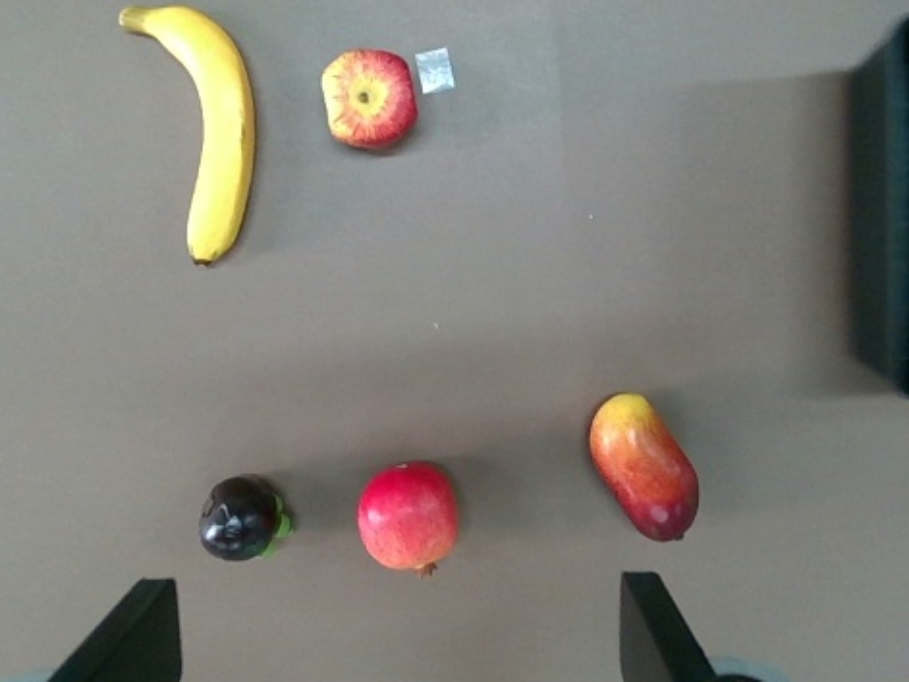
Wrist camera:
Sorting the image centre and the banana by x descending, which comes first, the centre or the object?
the centre
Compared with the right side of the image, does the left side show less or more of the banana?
more
